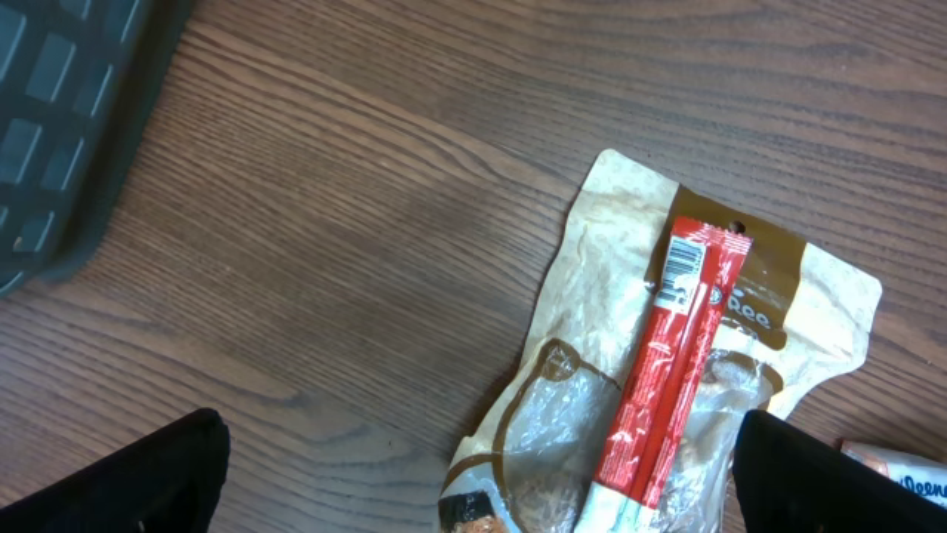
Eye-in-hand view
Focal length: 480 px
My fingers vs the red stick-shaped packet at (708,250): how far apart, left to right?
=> right: 0.104 m
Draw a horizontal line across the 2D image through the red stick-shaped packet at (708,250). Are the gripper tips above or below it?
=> below
